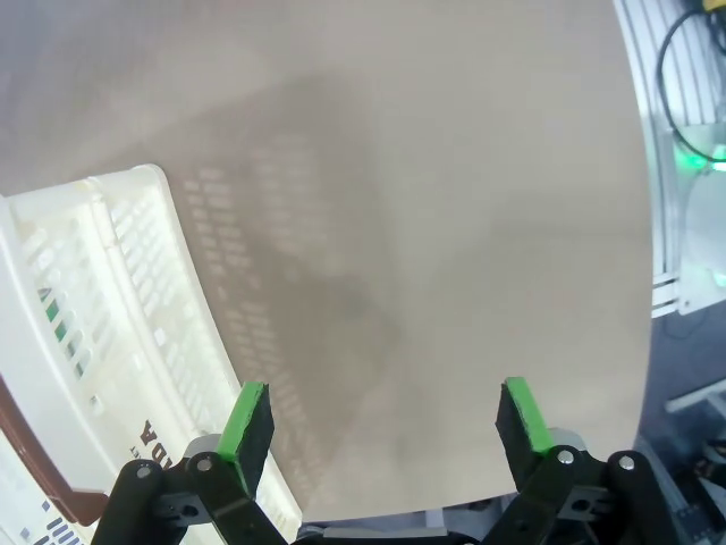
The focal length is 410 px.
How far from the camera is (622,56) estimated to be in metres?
0.23

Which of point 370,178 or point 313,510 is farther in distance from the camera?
point 313,510

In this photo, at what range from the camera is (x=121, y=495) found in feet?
0.25

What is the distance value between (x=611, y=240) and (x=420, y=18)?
21.8cm

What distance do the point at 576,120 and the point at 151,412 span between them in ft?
1.14

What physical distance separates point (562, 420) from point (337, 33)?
0.37 metres

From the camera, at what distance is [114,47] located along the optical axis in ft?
0.82

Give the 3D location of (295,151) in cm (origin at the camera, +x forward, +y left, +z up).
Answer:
(27.4, 4.6, 8.9)

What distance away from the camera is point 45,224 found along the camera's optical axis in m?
0.16

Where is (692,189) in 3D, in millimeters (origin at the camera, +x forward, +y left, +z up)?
(375, -400, 109)

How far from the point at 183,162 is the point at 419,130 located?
173 mm

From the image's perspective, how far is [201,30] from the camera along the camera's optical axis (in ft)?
0.81

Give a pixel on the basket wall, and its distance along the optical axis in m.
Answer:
(103, 295), 0.199 m

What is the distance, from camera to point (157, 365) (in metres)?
0.23

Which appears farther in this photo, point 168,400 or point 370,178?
point 370,178

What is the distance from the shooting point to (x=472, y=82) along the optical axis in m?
0.25

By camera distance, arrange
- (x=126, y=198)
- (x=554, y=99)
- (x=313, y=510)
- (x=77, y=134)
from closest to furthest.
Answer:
(x=126, y=198)
(x=554, y=99)
(x=77, y=134)
(x=313, y=510)

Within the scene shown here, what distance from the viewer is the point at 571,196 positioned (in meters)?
0.27
